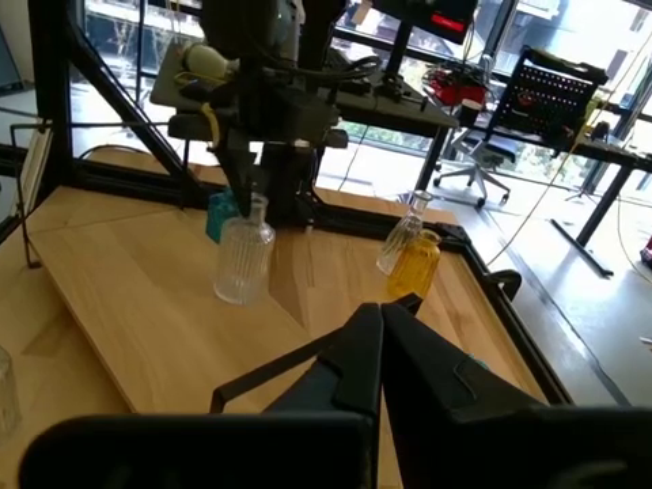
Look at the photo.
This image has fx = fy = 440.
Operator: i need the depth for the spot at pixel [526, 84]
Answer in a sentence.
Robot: In this image, the depth of the spot at pixel [526, 84] is roughly 2.21 m.
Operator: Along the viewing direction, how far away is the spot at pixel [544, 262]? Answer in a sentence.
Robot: Relative to the camera, the spot at pixel [544, 262] sits at a depth of 2.93 m.
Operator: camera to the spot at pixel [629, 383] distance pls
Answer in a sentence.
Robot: The spot at pixel [629, 383] is at a depth of 2.04 m.
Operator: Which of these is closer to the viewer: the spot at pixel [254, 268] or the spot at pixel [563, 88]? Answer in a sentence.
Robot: From the camera's viewpoint, the closer of the spot at pixel [254, 268] and the spot at pixel [563, 88] is the spot at pixel [254, 268].
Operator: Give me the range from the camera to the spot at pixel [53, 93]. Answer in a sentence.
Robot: The spot at pixel [53, 93] has a depth from the camera of 0.66 m.
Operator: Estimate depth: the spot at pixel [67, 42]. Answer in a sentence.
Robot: The distance from the camera to the spot at pixel [67, 42] comes out to 0.62 m.
